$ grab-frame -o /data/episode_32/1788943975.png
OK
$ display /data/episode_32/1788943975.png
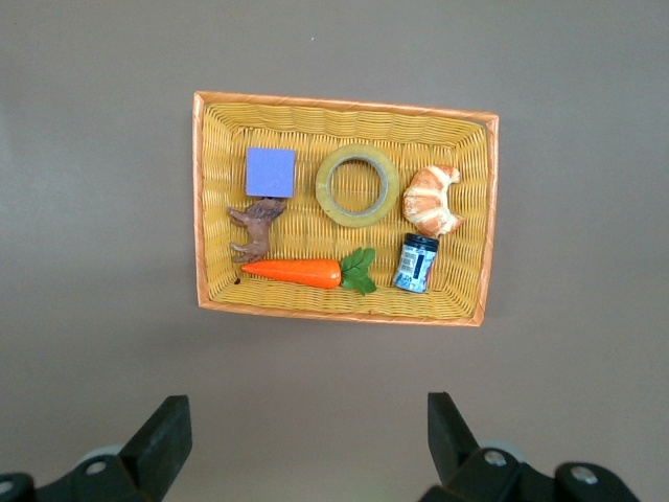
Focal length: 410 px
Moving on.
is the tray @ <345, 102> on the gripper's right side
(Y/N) Y
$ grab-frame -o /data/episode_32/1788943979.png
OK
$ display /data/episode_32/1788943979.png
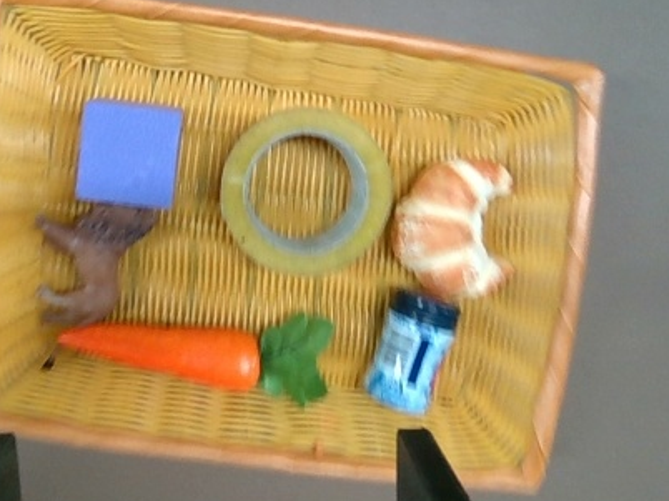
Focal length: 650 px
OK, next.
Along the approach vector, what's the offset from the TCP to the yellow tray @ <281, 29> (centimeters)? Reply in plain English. 23.4 cm ahead.
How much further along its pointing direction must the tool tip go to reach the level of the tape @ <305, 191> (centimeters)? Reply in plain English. About 30.2 cm along the axis.
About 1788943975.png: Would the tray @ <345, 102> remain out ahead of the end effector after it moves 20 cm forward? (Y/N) Y
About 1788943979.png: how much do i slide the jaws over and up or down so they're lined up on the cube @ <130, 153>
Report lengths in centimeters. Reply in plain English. Just 6.1 cm to the left and 6.4 cm up.
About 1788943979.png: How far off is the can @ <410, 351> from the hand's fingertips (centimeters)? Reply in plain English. Roughly 30.0 cm.
